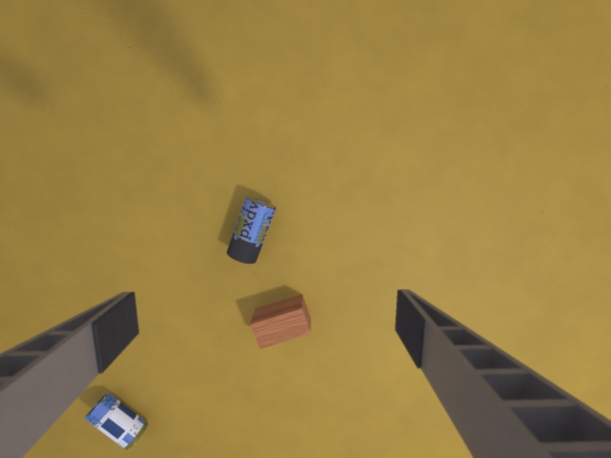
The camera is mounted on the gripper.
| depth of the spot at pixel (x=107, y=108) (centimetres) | 26.1 |
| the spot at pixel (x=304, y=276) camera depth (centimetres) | 29.2 |
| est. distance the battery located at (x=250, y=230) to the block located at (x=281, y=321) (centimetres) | 8.1 |
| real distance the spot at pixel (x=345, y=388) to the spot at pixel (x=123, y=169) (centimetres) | 28.5 |
